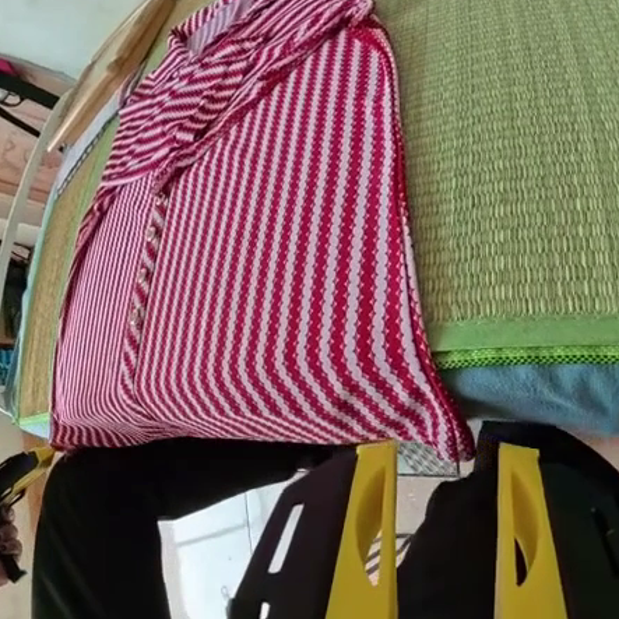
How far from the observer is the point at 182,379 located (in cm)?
36.5

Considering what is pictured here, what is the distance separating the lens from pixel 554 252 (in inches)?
7.31

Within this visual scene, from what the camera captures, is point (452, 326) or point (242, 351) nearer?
point (452, 326)

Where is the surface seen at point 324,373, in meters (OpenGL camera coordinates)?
(0.010, -0.041, -0.258)

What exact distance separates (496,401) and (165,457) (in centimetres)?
59.1

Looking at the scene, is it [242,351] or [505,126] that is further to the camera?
[242,351]

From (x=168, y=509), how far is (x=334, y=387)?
53.0 cm

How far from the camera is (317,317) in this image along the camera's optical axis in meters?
0.270

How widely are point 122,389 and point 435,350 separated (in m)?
0.387

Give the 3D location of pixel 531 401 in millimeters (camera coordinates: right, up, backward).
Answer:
(125, -47, -194)

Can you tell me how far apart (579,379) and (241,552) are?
1.518 metres

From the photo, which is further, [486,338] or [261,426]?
[261,426]

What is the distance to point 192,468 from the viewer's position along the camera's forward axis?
66.1 cm

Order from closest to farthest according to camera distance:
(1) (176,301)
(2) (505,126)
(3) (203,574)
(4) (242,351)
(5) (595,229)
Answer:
1. (5) (595,229)
2. (2) (505,126)
3. (4) (242,351)
4. (1) (176,301)
5. (3) (203,574)

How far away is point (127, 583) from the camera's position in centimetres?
42.9

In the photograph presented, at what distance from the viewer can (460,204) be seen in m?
0.233

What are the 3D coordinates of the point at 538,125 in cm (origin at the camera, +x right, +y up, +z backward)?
(13.0, 13.0, -22.0)

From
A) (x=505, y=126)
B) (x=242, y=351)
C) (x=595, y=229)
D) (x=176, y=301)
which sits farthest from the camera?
(x=176, y=301)

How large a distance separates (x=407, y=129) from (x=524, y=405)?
0.215 metres

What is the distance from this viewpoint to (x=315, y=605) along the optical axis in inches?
2.38

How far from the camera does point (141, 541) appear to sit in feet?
1.672

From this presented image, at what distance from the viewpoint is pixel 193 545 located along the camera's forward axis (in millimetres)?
1563

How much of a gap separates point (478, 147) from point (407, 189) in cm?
5.4
